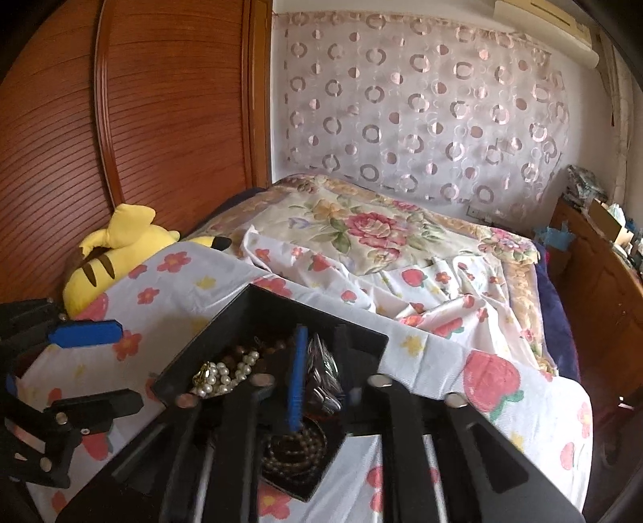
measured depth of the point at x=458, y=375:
7.8 inches.
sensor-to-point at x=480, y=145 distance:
52.0 inches.
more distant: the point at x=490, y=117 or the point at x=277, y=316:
The point at x=490, y=117.
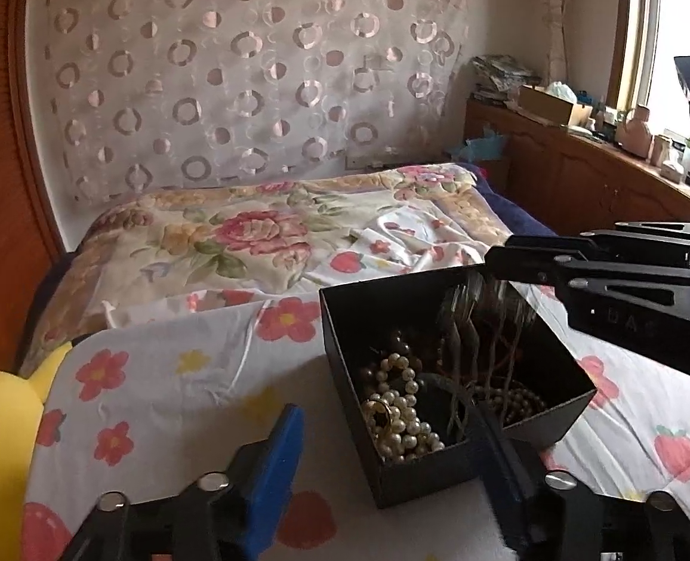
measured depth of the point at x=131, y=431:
8.1 inches.
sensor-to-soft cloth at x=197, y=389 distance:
9.3 inches.
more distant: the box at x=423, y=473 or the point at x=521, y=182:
The point at x=521, y=182.
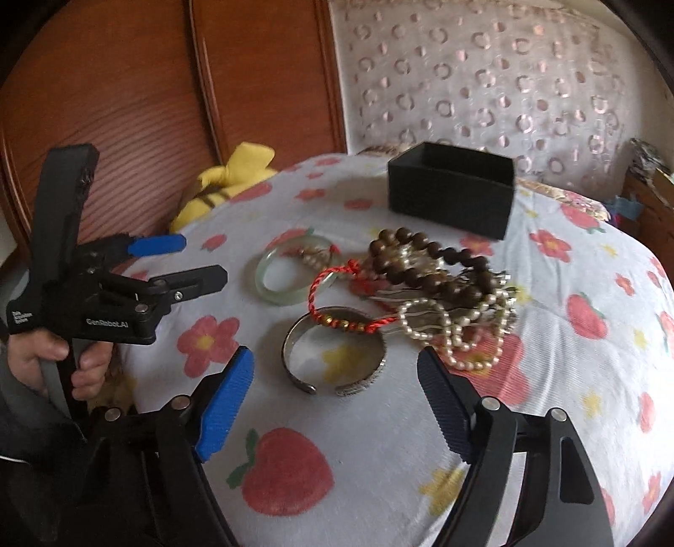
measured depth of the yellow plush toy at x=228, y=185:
26.0 inches.
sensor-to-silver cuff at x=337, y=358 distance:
5.8 inches.
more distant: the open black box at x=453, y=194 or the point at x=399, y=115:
The point at x=399, y=115.
